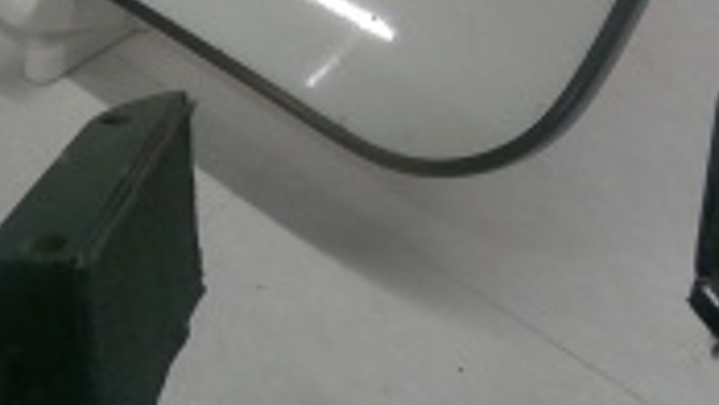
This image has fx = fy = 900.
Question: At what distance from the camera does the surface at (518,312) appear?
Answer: I'd say 0.176 meters.

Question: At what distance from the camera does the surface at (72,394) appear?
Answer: I'd say 0.072 meters.

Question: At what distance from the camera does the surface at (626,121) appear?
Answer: I'd say 0.209 meters.

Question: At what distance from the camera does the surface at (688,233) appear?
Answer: I'd say 0.190 meters.

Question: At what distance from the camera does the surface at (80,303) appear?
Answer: I'd say 0.069 meters.

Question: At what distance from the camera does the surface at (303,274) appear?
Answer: I'd say 0.178 meters.

